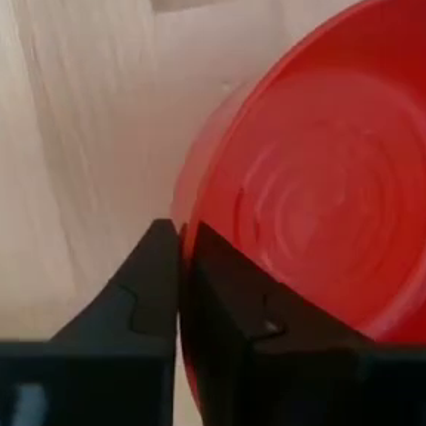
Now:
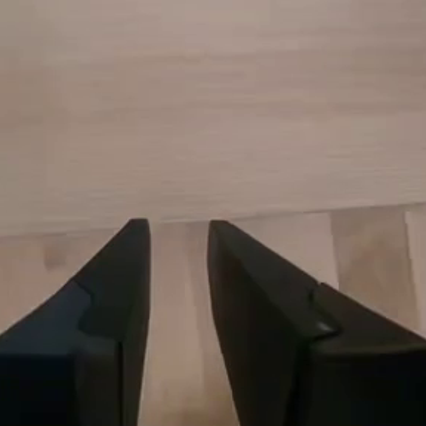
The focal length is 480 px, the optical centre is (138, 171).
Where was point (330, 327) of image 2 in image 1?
on the gripper
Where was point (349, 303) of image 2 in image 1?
on the gripper
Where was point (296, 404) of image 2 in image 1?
on the gripper
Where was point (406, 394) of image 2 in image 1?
on the gripper
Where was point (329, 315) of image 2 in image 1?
on the gripper
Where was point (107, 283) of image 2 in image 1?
on the gripper
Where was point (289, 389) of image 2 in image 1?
on the gripper
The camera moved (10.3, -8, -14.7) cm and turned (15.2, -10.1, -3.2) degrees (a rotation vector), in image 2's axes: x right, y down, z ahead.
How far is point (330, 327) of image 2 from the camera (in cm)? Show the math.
Same point in image 1: it moves with the camera, so can't triangulate
Depth ≈ 6.0 cm
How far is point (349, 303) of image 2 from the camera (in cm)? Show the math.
Same point in image 1: it moves with the camera, so can't triangulate
Depth ≈ 6.7 cm
